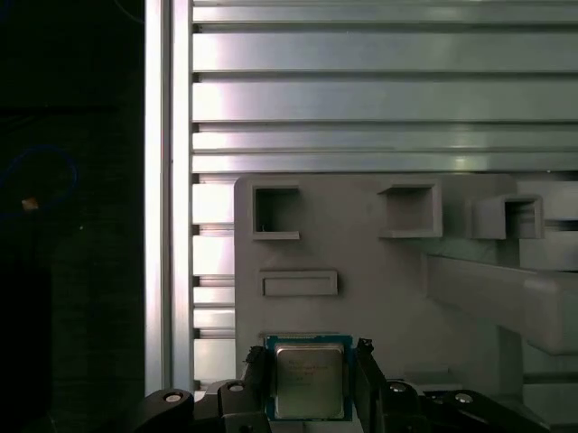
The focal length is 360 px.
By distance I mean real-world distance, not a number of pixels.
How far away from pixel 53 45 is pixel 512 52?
52.42 inches

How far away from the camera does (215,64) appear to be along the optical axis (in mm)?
282

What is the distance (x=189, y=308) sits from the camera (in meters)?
0.276

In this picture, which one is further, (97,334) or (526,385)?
(97,334)

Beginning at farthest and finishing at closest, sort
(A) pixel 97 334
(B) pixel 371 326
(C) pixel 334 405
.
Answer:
(A) pixel 97 334, (B) pixel 371 326, (C) pixel 334 405

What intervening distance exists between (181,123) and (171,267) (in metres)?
0.113

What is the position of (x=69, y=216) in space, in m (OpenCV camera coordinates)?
(-0.690, -0.014, 1.124)

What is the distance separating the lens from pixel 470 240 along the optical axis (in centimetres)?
27.3

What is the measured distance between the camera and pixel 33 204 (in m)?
1.125

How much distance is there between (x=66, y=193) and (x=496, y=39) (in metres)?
1.213

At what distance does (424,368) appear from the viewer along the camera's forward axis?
0.270 metres

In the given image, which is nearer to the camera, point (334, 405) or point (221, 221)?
point (334, 405)

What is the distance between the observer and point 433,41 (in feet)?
0.930

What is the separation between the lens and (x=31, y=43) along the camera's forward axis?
113.4cm

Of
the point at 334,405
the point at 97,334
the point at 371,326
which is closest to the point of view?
the point at 334,405

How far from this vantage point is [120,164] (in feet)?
3.700

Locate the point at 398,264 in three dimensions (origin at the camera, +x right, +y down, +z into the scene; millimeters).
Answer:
(84, 33, 271)

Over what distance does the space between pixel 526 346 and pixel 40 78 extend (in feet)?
4.642

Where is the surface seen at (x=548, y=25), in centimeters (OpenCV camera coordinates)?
(21.1, -15.8, 28.6)

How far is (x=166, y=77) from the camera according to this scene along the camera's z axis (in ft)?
0.928

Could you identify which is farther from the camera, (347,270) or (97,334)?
(97,334)

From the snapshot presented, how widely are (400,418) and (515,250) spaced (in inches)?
9.26

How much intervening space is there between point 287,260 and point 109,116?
1.091 m
